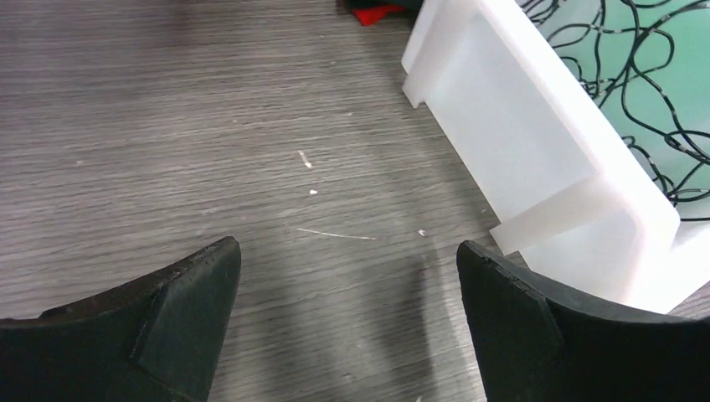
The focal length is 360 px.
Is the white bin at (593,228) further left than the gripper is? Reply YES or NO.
NO
